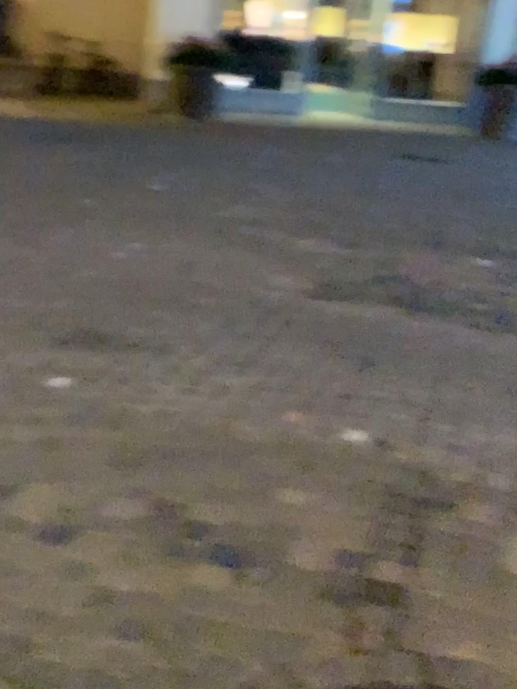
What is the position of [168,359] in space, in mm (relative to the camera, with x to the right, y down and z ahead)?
(-348, 56, 3790)

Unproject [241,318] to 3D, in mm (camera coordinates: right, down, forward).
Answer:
(-75, -119, 4376)

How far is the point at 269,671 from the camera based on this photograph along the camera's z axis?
7.03 ft

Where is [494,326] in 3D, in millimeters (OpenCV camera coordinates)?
(1111, -87, 4748)

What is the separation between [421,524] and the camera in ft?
9.12

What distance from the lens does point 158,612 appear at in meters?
2.28

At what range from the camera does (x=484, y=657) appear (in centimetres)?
227

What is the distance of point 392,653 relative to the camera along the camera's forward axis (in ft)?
7.38

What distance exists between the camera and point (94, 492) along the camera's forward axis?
275 cm

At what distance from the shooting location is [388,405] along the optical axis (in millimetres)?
3595

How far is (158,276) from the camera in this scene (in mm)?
4858

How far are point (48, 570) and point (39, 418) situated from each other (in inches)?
33.6

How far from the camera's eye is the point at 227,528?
8.69 feet
